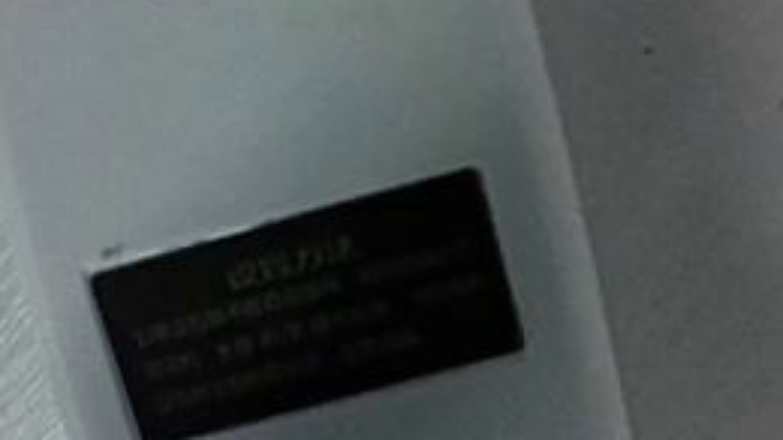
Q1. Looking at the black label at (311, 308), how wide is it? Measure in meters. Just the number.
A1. 0.017

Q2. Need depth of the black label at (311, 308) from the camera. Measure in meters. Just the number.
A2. 0.092

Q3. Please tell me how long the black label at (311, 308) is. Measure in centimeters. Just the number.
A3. 3.7

